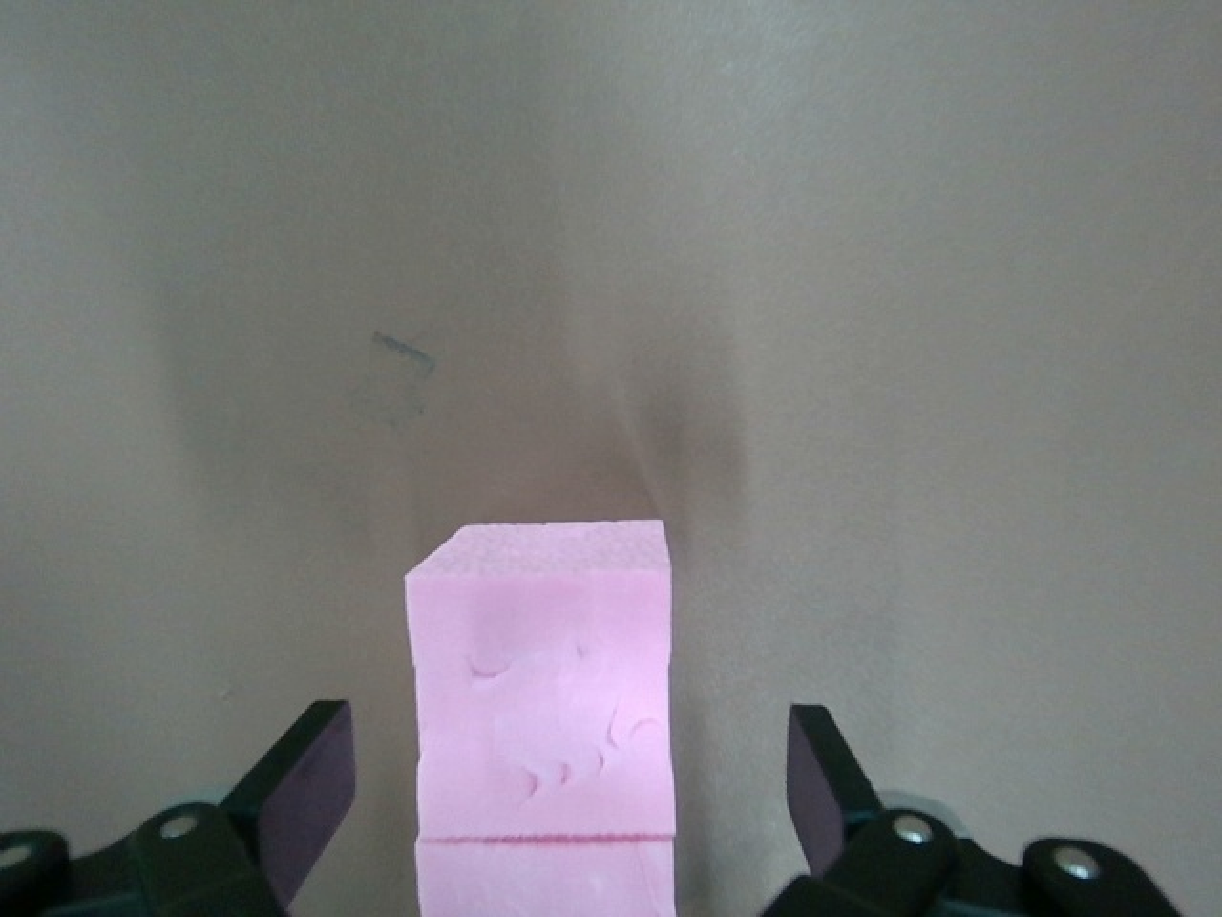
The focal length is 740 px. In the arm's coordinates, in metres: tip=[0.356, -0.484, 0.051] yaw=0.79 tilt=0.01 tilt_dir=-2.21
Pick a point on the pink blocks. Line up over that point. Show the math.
Pink blocks: at (543, 660)
Spot straight below the gripper: (570, 746)
Offset right in the picture ~ -0.006 m
Offset up in the picture ~ 0.023 m
Picture right, in the arm's axes = (cos(yaw), sin(yaw)) = (cos(0.79), sin(0.79)) = (0.704, 0.710)
Picture up, in the arm's axes = (-sin(yaw), cos(yaw)) = (-0.710, 0.704)
Move = offset right * picture right + offset up * picture up = -0.006 * (0.704, 0.710) + 0.023 * (-0.710, 0.704) = (-0.021, 0.012) m
Goal = tip + move = (0.356, -0.484) + (-0.021, 0.012) = (0.335, -0.472) m
Length of the move = sqrt((-0.021)**2 + 0.012**2) = 0.024 m
Lined up before moving (within 0.02 m)? 0.024 >= 0.02, so no
